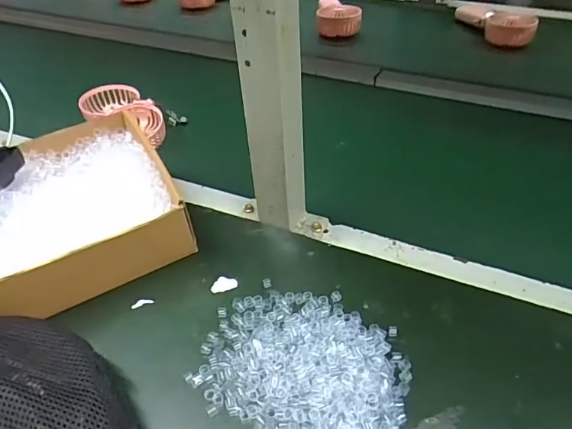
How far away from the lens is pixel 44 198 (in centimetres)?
43.2

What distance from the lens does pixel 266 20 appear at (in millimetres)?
348

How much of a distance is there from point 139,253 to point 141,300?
1.82 inches

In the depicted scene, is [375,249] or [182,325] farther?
[375,249]

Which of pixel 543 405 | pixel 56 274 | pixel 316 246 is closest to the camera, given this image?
pixel 543 405

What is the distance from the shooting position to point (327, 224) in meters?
0.500

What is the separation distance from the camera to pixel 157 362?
384 millimetres

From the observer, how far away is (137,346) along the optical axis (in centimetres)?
39.7

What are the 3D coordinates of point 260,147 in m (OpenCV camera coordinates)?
(-0.024, -0.063, 0.427)

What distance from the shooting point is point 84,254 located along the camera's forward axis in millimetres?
398

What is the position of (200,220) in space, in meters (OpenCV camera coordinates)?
(-0.097, 0.007, 0.510)

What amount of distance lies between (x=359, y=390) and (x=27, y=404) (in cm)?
23.7

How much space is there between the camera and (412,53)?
1092 millimetres

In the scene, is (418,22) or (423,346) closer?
(423,346)

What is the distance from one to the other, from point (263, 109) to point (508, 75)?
69.3 centimetres

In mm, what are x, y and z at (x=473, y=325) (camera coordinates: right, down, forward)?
(162, 96, 379)

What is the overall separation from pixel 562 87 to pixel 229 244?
656 mm

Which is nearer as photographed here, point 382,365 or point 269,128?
point 382,365

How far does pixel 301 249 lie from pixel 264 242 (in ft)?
0.133

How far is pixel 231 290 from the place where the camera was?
1.424ft

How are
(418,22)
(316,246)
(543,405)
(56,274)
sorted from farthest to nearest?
(418,22) → (316,246) → (56,274) → (543,405)

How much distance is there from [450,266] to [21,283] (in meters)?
0.397

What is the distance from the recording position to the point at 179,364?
0.381 meters
